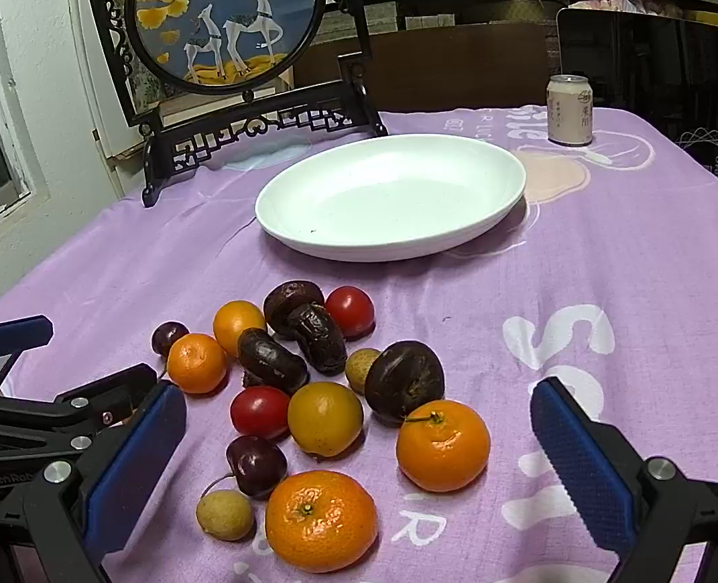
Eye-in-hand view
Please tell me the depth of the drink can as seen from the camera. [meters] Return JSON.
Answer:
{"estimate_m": 0.445}
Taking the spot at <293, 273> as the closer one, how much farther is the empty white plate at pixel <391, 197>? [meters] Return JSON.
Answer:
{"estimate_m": 0.076}
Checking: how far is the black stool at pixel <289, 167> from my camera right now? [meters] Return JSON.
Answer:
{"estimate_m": null}
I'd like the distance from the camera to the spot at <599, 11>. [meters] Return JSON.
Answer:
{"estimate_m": 0.774}
